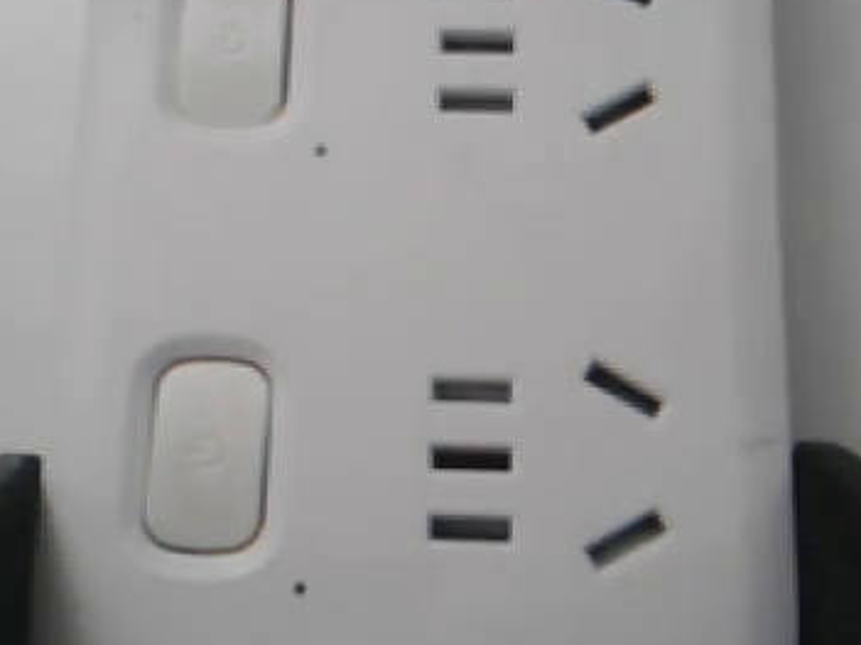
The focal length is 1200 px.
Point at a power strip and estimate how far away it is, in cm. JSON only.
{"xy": [415, 550], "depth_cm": 10.2}
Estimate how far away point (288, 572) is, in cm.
10.2
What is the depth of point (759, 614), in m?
0.10
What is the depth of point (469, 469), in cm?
10.5
